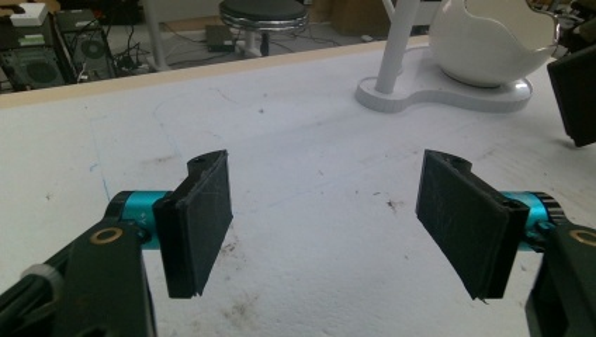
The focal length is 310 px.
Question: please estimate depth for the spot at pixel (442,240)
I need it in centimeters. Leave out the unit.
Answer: 9.4

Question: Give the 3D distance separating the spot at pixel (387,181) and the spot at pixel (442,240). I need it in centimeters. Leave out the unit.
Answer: 14.8

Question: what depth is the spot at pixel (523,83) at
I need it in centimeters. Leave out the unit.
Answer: 39.1

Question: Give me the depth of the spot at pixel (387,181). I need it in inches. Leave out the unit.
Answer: 9.4

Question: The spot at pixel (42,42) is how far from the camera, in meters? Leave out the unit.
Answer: 1.075

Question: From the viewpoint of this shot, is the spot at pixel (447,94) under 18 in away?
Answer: Yes.

